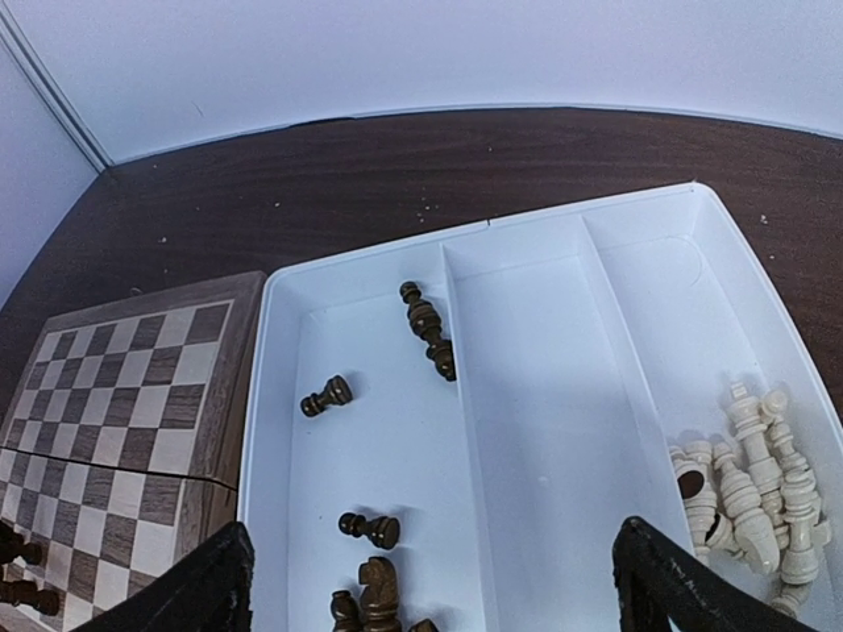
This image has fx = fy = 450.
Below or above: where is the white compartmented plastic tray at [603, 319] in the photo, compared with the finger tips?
The white compartmented plastic tray at [603, 319] appears above the finger tips in the photo.
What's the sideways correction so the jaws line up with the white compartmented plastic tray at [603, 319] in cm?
Looks like 9.2 cm to the right.
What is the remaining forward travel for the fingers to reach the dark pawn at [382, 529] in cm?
About 6.4 cm along the axis.
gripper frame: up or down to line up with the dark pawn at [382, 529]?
It's down.
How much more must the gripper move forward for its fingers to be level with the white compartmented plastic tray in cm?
Close to 14.4 cm.
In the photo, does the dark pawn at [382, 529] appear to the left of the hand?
yes
